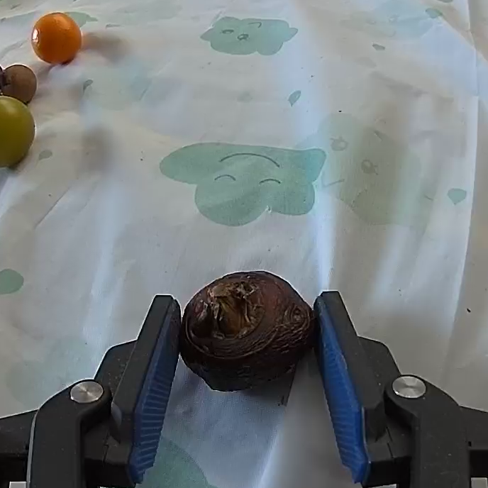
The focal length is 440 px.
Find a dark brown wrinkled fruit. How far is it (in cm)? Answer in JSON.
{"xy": [247, 329], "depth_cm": 10.7}
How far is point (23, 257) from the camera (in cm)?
15.7
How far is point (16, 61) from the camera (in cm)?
29.1
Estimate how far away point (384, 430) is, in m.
0.071
